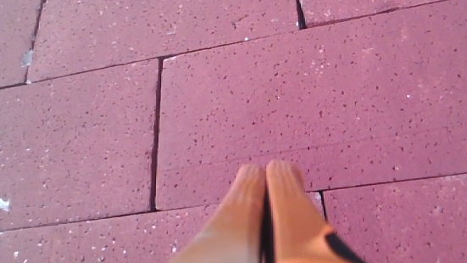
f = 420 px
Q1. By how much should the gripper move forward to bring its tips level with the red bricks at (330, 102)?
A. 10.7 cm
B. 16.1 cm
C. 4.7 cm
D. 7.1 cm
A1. B

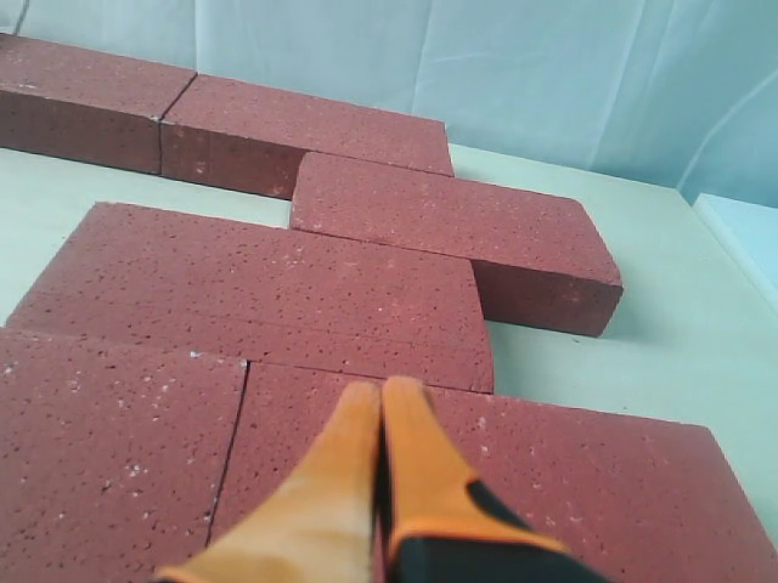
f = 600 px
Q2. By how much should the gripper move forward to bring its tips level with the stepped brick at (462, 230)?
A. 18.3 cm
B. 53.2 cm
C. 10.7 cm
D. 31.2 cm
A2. D

